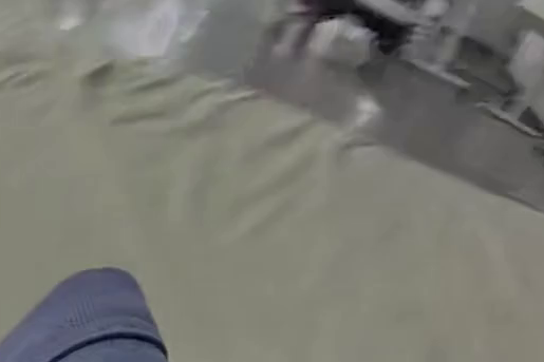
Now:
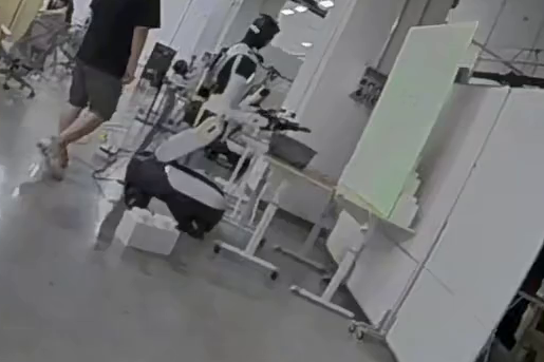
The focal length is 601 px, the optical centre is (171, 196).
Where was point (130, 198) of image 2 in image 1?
[321, 15]
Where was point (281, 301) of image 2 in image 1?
[470, 117]
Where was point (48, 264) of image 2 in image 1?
[252, 70]
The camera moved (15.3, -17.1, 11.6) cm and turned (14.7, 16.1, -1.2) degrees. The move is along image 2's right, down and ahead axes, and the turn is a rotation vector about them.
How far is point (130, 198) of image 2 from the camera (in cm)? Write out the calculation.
Match in image 1: (321, 15)
Lens distortion: too large to triangulate
Depth: about 392.1 cm
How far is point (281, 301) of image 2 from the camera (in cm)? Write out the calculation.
Match in image 1: (470, 117)
Lens distortion: too large to triangulate
Depth: about 362.0 cm
